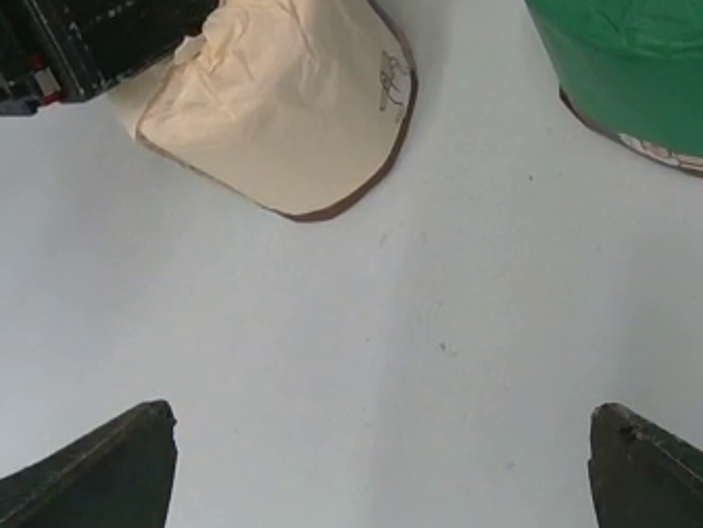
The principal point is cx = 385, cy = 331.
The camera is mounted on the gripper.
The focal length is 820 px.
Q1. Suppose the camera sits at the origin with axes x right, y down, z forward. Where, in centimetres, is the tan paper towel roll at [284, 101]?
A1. [-4.0, -9.2, 32.7]

